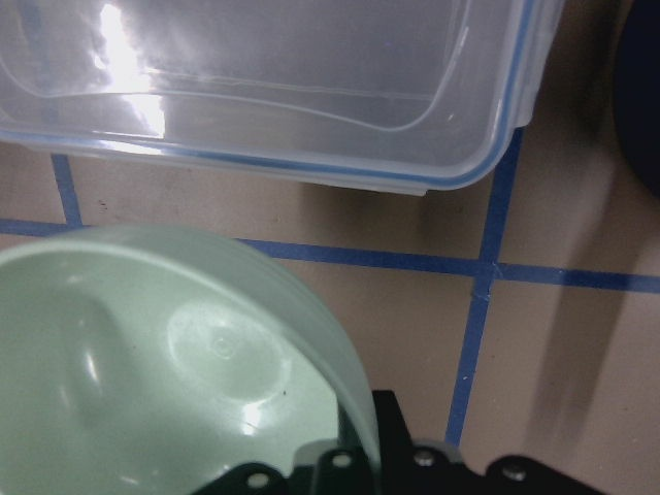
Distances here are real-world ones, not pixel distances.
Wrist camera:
If I drew a straight line from the point at (430, 203) to the point at (36, 235), how long would it be?
It's about 0.234 metres.
distance from camera to the point at (625, 388)?
The point at (625, 388) sits about 0.279 metres away.
What is the depth value of the point at (36, 235)?
Estimated at 0.290 metres.
Looking at this photo, would you say the point at (430, 203) is nearer to the camera than the point at (628, 86)?
No
Work out how far the point at (192, 288) is from the camera's viewpoint.
Depth: 0.167 metres.
depth from camera for the point at (117, 396)
Looks like 0.178 metres.
Tell me the distance from the viewpoint to the point at (423, 114).
About 0.198 metres from the camera.
